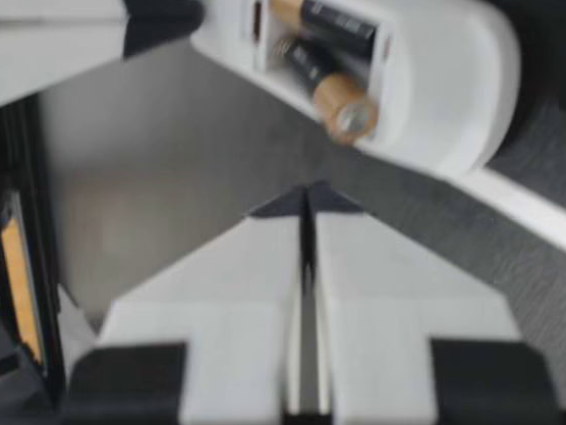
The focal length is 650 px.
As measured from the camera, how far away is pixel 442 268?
76 millimetres

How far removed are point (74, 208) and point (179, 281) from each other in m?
0.48

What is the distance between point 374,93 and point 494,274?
66 mm

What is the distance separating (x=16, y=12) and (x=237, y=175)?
0.13 meters

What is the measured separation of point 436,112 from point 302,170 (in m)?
0.10

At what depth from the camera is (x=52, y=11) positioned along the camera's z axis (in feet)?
0.69

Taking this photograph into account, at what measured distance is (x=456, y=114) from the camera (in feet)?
0.55

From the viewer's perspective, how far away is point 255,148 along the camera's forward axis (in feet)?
0.94

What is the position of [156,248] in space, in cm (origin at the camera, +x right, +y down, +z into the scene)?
(-8.0, 2.3, 41.2)

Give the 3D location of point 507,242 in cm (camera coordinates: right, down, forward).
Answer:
(6.5, 0.9, 18.7)

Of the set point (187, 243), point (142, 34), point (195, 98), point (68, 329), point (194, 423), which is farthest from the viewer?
point (68, 329)

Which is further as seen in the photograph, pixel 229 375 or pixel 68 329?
pixel 68 329

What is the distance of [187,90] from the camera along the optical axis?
0.32 meters

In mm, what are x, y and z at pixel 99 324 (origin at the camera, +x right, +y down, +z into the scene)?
(-159, 97, 563)

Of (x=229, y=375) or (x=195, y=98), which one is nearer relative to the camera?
(x=229, y=375)

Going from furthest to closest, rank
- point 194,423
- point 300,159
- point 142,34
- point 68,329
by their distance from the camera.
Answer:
point 68,329 → point 300,159 → point 142,34 → point 194,423

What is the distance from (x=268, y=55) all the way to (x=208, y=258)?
15.0cm

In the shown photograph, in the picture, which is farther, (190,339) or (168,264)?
(168,264)

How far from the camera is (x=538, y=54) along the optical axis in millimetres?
164

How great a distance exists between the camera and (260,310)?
0.219 ft

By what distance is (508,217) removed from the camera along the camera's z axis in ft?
0.60

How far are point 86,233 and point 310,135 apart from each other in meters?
0.33

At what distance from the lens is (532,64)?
0.543 ft
